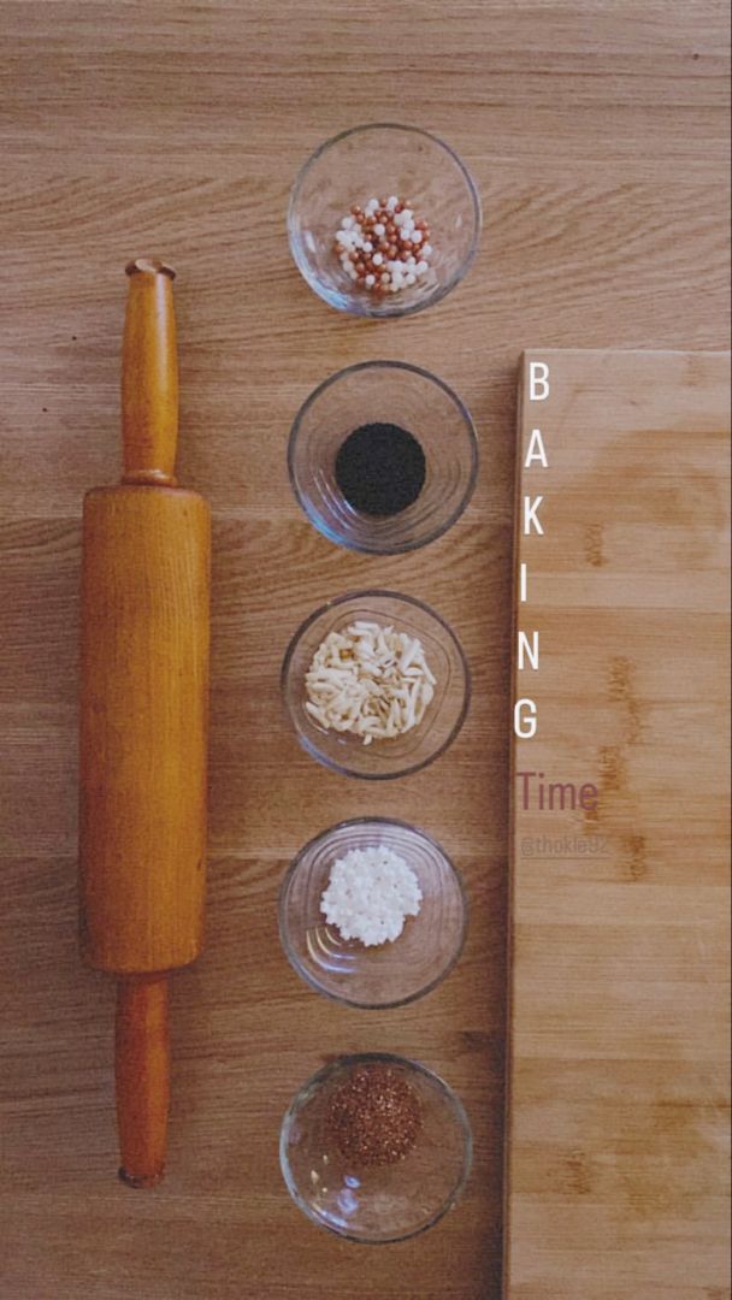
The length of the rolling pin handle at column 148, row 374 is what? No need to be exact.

About 101 millimeters

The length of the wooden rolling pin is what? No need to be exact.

About 417 millimeters

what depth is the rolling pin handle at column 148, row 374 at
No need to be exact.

About 672 millimeters

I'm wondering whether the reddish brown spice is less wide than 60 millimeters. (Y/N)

Y

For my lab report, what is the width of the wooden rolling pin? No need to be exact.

About 53 millimeters

